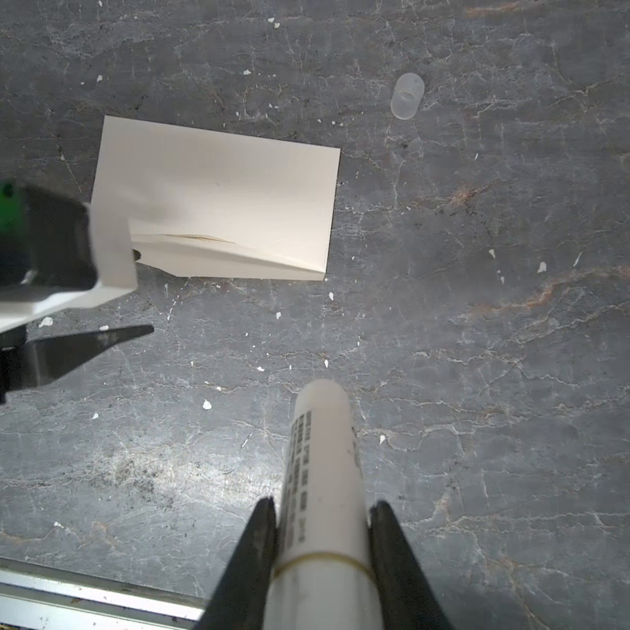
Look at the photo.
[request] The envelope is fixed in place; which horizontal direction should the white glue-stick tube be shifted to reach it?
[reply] left
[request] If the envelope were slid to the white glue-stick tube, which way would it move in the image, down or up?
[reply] down
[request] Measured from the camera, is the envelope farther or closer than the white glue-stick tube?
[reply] farther
